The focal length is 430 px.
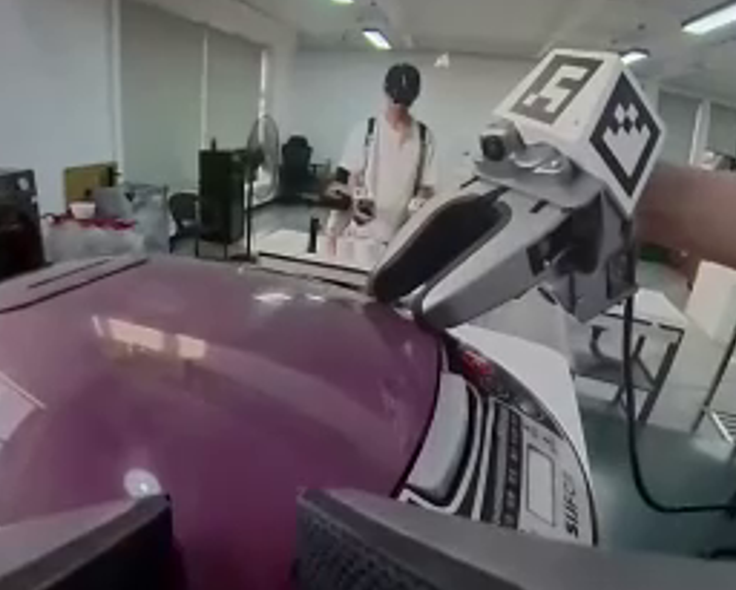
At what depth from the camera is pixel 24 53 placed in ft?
6.909

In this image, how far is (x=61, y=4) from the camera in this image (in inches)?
89.67

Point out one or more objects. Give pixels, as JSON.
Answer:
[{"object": "cooker", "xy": [165, 381]}]

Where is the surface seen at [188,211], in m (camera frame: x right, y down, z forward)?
(-1.756, -0.844, 4.012)

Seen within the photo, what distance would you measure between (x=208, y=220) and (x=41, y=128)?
82.83 inches

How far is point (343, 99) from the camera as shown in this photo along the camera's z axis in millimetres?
5314

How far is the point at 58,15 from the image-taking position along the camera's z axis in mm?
2287

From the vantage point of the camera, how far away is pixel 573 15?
12.855 feet

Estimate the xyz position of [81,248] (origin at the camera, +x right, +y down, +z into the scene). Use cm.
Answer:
(-176.1, -29.1, 230.4)

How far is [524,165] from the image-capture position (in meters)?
0.277

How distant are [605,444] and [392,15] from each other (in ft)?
15.307

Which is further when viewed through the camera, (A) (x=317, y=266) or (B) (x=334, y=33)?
(B) (x=334, y=33)

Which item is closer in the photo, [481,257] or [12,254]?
[481,257]

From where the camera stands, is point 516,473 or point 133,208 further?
point 133,208

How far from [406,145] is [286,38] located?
419.7cm

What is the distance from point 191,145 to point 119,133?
1260 mm

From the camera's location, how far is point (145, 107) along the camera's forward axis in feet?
11.737

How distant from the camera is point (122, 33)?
301.9 centimetres
